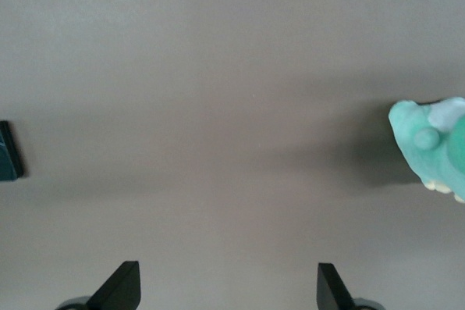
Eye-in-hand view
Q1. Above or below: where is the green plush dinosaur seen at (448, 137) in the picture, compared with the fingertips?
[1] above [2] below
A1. 1

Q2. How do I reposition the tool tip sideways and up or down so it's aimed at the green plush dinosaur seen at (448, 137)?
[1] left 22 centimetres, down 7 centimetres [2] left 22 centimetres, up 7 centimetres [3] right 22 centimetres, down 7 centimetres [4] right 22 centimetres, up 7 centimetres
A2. 4

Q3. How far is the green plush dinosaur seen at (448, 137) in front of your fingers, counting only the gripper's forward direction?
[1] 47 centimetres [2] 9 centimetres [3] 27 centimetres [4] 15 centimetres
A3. 4

